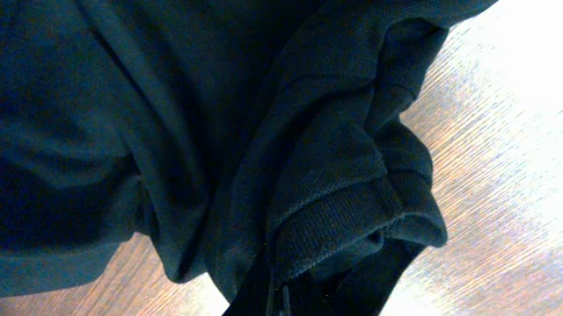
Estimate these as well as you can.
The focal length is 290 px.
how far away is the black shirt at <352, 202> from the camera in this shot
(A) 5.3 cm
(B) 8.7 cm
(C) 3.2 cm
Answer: B
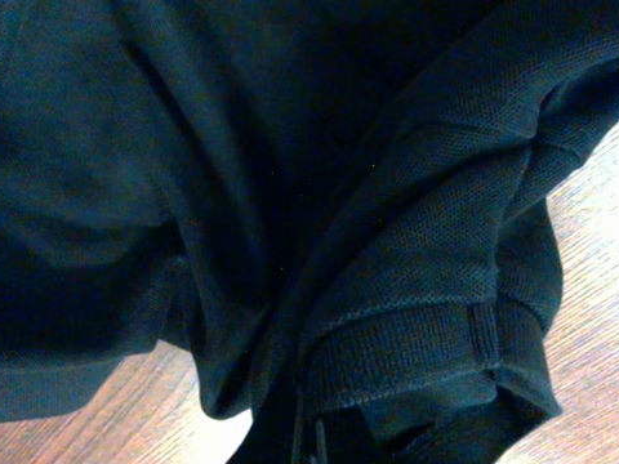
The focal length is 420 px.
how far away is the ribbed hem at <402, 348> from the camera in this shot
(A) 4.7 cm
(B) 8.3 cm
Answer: B
